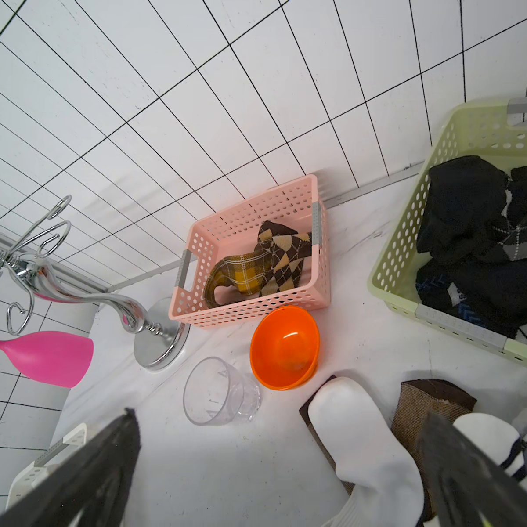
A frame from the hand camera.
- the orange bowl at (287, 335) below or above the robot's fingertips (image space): above
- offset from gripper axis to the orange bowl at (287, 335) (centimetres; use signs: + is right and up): [+0.9, -21.0]
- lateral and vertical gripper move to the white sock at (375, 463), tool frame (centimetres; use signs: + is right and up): [+9.5, -21.5]
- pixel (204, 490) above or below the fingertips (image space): below
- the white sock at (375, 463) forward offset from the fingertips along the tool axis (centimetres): 12.1
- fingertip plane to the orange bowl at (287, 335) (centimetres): 30.0
